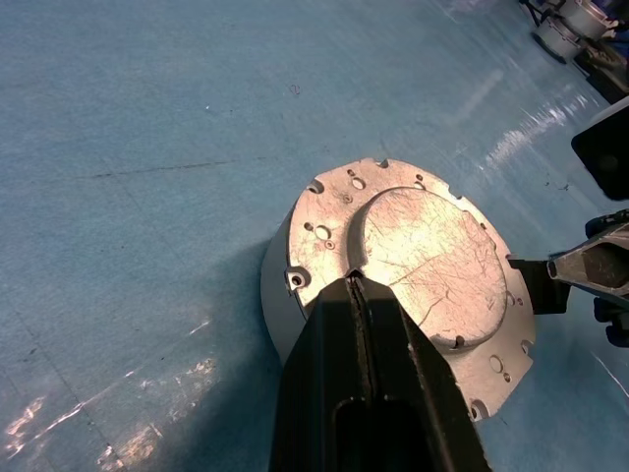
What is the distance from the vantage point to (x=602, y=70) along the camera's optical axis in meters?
0.653

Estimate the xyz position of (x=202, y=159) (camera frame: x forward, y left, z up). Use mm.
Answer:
(171, 50, 35)

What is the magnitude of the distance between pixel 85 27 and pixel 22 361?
15.7 centimetres

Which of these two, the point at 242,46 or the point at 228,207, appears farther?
the point at 242,46

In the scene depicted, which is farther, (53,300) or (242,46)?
(242,46)

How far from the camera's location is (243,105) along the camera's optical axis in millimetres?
203

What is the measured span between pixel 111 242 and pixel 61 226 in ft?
0.052

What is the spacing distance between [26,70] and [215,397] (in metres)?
0.148

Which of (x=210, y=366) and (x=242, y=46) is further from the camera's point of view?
(x=242, y=46)

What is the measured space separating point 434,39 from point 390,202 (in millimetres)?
368

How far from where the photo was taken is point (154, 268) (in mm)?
134

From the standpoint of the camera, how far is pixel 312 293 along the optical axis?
10.7 centimetres

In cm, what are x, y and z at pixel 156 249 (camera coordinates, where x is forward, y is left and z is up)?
(13.8, 5.7, -0.4)

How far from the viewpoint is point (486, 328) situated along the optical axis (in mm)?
118

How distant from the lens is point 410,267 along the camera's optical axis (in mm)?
117

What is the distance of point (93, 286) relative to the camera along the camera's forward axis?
12.1 centimetres

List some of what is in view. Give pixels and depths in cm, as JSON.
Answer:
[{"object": "lid", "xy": [419, 260], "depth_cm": 12.0}]

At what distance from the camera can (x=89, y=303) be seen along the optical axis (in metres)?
0.118
